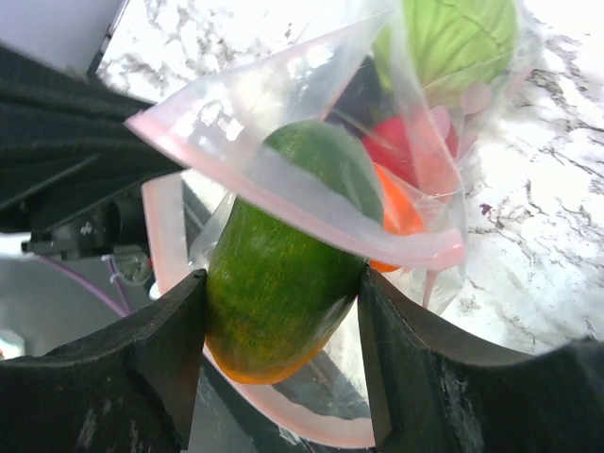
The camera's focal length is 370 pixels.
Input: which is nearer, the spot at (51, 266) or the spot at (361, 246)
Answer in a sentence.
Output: I'd say the spot at (361, 246).
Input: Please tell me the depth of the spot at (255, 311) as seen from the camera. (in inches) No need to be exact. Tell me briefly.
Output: About 5 in.
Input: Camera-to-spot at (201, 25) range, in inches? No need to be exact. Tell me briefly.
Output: Looks like 17 in.
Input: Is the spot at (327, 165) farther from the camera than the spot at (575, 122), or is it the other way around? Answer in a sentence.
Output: The spot at (575, 122) lies farther out.
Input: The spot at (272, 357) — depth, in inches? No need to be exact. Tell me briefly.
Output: Estimated at 5 in.
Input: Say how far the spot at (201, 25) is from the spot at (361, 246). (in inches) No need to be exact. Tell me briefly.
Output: Looks like 17 in.
